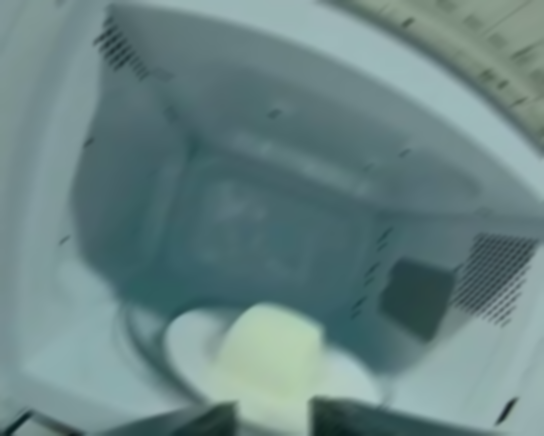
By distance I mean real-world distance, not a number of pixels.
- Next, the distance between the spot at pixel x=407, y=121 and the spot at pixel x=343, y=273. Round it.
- Around 0.28 m
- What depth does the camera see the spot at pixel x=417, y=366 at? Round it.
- Around 0.20 m
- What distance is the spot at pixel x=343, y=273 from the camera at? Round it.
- Around 0.37 m
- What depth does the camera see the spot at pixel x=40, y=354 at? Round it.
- Around 0.10 m
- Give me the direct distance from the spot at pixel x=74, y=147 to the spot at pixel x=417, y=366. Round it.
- Around 0.30 m
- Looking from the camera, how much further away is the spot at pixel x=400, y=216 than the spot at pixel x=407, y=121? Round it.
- Around 0.20 m
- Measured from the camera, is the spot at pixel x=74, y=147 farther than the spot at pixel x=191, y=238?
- No
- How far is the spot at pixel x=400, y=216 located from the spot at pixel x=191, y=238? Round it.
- Around 0.28 m
